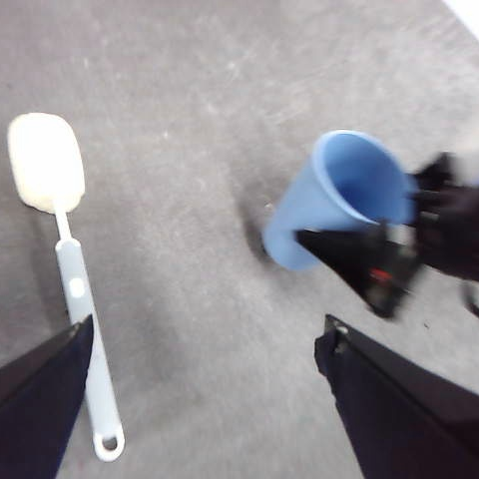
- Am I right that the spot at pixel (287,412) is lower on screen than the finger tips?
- Yes.
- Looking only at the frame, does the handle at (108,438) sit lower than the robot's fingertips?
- Yes.
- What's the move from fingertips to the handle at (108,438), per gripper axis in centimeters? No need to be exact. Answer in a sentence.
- The move is 7 centimeters left, 17 centimeters down and 13 centimeters forward.
